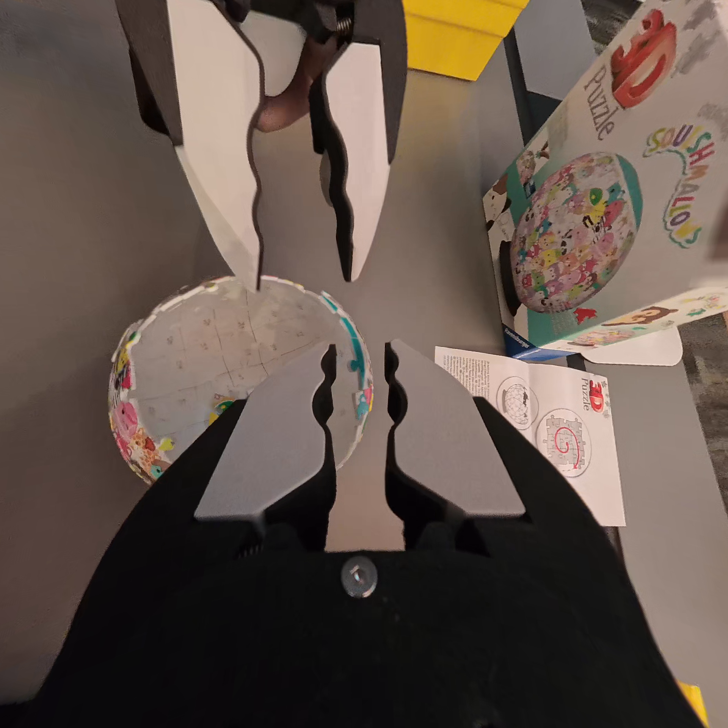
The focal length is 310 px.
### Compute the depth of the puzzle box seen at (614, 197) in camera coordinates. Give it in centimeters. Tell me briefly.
The camera is 21.0 centimetres from the puzzle box seen at (614, 197).

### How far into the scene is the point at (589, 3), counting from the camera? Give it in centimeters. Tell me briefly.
The depth is 211.4 centimetres.

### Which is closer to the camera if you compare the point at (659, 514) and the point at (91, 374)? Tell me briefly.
The point at (91, 374) is closer.

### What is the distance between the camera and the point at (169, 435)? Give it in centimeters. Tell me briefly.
It's 12.3 centimetres away.

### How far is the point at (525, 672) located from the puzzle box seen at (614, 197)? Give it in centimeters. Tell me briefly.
Straight line: 27.6 centimetres.

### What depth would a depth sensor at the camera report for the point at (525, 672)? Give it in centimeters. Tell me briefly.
4.1 centimetres or so.

